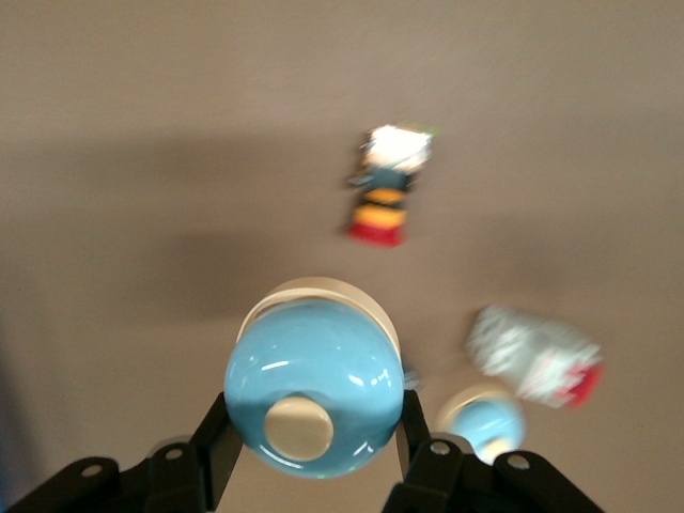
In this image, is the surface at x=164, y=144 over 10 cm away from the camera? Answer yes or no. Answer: yes
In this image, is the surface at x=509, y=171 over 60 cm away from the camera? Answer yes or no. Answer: no
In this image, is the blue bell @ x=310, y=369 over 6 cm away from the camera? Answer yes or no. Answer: yes
